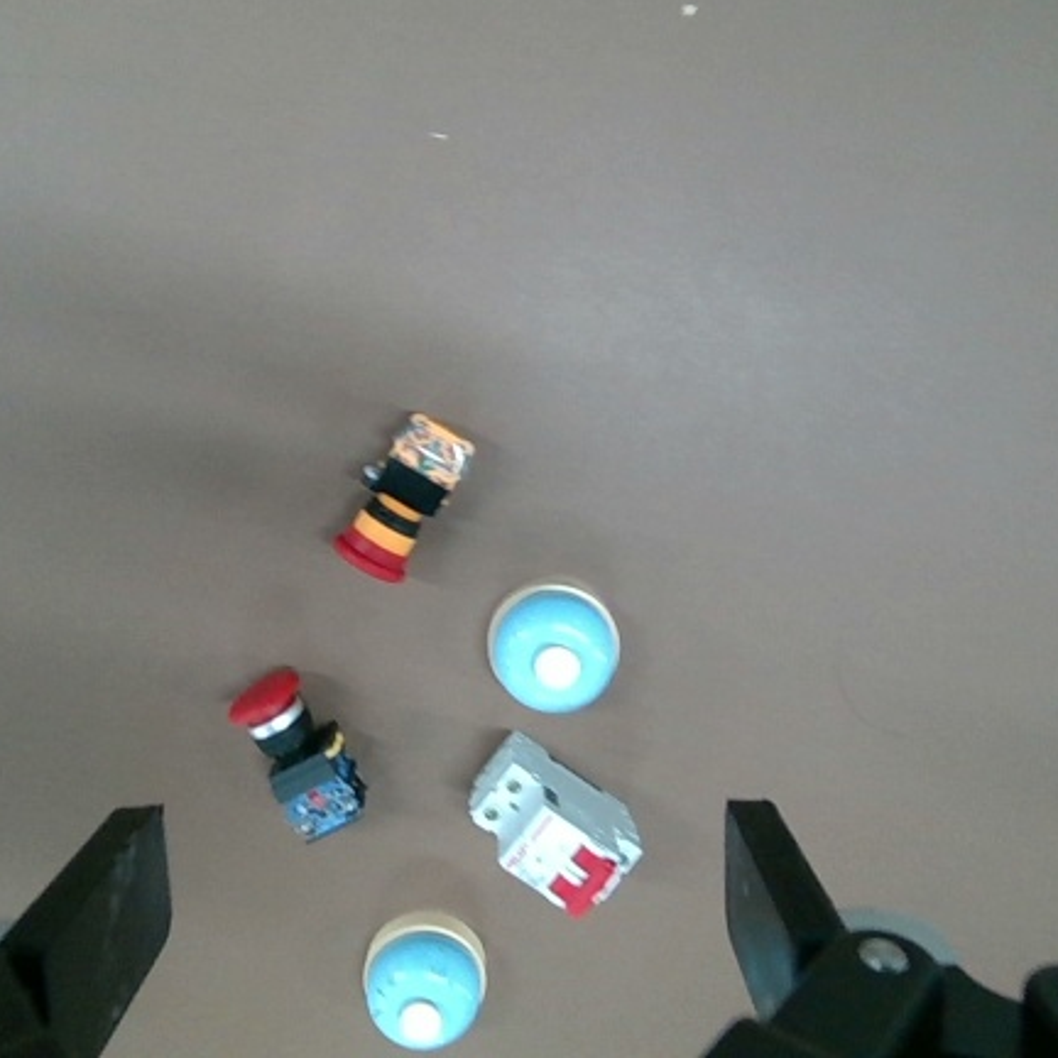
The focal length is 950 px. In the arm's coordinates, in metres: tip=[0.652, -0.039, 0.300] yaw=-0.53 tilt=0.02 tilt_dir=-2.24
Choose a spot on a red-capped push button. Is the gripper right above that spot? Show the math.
Red-capped push button: pixel (295, 755)
Where the gripper would land: (481, 508)
Gap right in the picture ~ -0.091 m
Gap up in the picture ~ -0.117 m
Picture right, in the arm's axes = (cos(yaw), sin(yaw)) = (cos(-0.53), sin(-0.53)) = (0.863, -0.506)
Picture up, in the arm's axes = (-sin(yaw), cos(yaw)) = (0.506, 0.863)
Move = gap right * picture right + gap up * picture up = -0.091 * (0.863, -0.506) + (-0.117) * (0.506, 0.863) = (-0.138, -0.055) m
Target = tip + move = (0.652, -0.039) + (-0.138, -0.055) = (0.514, -0.094) m
Distance to move = sqrt((-0.138)**2 + (-0.055)**2) = 0.149 m
Lined up (within 0.02 m)? 0.149 >= 0.02, so no
